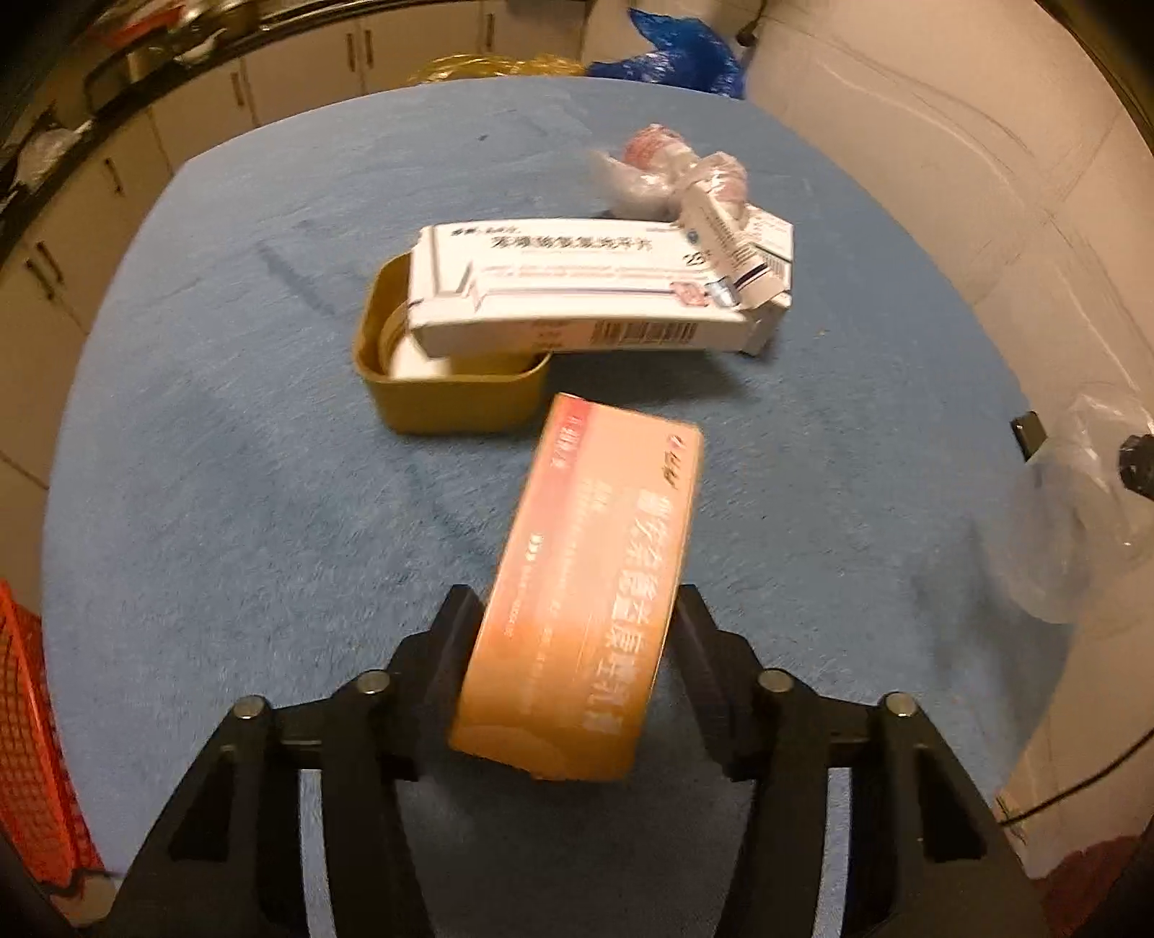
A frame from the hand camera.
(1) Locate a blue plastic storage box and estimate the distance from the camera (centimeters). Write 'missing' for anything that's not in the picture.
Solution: missing
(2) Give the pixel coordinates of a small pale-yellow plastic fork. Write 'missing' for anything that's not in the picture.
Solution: missing
